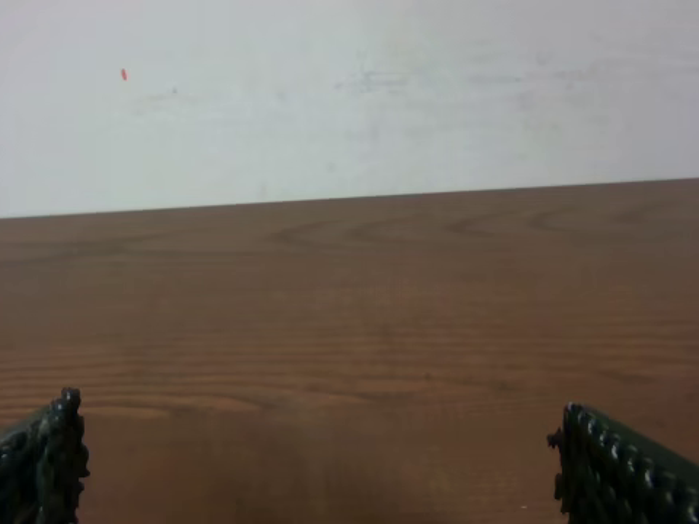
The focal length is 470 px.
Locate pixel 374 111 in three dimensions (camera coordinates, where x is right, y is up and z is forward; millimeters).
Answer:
(30, 182, 574)

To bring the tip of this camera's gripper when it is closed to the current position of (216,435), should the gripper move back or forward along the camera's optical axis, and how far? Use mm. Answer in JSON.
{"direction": "forward", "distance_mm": 204}

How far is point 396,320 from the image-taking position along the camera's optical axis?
0.400 m

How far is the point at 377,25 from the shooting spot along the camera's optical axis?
0.528 meters

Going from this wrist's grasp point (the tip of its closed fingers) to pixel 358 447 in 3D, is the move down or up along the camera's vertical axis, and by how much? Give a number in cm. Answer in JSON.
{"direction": "down", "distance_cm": 8.1}

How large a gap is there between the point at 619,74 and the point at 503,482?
1.751ft

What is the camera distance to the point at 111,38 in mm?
505

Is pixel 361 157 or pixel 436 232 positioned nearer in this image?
pixel 436 232

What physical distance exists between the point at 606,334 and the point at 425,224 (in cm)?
23.2

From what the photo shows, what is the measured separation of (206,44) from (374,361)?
1.305 ft

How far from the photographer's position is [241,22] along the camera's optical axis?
51.1cm

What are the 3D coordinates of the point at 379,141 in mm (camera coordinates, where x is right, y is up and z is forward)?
(37, 150, 594)

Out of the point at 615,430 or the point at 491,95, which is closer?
the point at 615,430

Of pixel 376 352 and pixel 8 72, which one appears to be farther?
pixel 8 72

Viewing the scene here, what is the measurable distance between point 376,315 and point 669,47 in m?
0.500

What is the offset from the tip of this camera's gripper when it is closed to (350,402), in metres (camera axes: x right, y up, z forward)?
(0.005, -0.062, 0.229)

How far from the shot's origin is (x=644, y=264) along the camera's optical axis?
474 millimetres

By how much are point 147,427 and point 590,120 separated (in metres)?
0.610

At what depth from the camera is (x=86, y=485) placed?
0.269 m

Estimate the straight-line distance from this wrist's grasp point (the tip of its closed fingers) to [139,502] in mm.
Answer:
225

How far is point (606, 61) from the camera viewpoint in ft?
1.895

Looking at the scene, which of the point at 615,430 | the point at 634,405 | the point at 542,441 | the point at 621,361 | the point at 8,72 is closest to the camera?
the point at 615,430

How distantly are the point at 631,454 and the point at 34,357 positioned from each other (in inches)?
16.34

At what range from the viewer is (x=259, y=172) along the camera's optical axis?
597 mm

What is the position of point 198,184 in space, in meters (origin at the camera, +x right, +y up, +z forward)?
(-0.193, 0.099, 0.596)

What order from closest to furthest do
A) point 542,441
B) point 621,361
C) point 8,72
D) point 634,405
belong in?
point 542,441, point 634,405, point 621,361, point 8,72

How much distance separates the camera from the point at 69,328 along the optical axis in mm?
395
